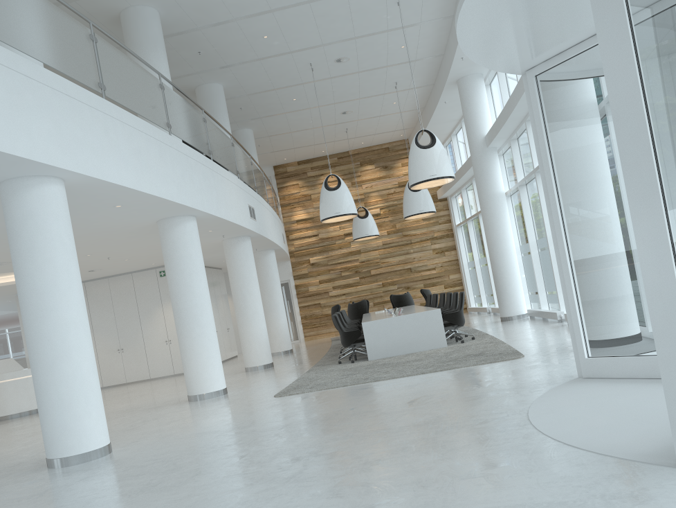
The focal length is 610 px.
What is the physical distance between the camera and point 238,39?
12.5 m

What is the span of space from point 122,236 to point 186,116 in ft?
8.34

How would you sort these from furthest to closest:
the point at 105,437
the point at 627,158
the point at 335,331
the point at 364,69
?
1. the point at 335,331
2. the point at 364,69
3. the point at 105,437
4. the point at 627,158

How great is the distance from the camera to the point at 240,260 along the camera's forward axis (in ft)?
46.3

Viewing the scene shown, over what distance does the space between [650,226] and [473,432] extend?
2223 mm

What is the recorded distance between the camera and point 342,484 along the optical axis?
156 inches

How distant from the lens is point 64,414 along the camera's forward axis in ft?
20.9

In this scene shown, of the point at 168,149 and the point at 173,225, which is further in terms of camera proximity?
the point at 173,225

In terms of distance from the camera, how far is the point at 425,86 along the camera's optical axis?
57.6 feet

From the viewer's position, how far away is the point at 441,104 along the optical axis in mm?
17546

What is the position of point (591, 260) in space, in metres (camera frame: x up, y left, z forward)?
(-0.07, -2.44, 5.90)

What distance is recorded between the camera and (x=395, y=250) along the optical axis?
22.8m

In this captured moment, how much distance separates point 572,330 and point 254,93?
37.6ft

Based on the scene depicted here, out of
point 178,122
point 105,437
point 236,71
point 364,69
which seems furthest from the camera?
point 364,69

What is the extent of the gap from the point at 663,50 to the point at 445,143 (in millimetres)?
19287

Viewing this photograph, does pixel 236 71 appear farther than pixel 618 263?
Yes

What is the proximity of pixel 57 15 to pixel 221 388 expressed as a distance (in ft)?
19.6

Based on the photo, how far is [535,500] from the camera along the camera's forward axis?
3.07 m

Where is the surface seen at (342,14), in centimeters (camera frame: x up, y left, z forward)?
(465, -8, 1231)

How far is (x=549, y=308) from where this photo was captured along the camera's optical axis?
1426 centimetres

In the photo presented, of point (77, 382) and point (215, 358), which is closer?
point (77, 382)

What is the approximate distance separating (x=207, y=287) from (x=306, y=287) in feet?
41.2

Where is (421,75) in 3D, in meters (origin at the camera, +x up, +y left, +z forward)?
(4.69, -2.20, 16.60)
